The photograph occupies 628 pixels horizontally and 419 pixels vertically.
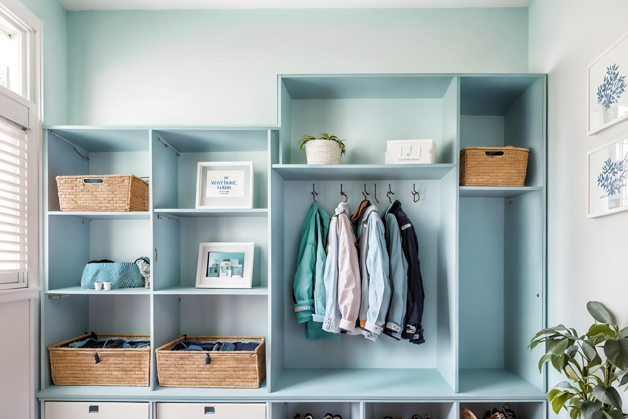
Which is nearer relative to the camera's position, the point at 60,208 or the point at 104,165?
the point at 60,208

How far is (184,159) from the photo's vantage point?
113 inches

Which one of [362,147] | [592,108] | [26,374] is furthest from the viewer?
[362,147]

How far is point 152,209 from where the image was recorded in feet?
8.02

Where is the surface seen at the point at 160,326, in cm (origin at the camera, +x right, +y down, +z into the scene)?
(-87, 67, 252)

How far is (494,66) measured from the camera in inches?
111

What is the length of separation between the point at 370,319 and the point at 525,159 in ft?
3.97

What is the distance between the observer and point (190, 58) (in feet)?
9.44

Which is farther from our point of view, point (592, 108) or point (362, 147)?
point (362, 147)

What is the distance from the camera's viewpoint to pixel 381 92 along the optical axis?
2.73 metres

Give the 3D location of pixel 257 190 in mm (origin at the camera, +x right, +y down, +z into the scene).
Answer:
(-353, -119, 2799)

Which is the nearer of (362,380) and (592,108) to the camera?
(592,108)

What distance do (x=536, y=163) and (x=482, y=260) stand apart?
27.3 inches

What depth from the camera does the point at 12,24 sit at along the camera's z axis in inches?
92.7

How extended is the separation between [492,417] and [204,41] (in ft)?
9.38

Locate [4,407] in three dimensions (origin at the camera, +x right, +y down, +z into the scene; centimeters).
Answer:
(-149, 95, 214)

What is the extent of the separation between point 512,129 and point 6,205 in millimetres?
2839

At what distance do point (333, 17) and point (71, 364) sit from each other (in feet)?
8.44

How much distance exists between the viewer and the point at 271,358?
94.7 inches

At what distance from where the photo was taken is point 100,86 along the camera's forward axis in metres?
2.87

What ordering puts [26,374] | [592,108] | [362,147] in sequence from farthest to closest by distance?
[362,147], [26,374], [592,108]

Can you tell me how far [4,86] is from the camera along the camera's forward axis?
2236mm

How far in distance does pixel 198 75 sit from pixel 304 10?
31.7 inches
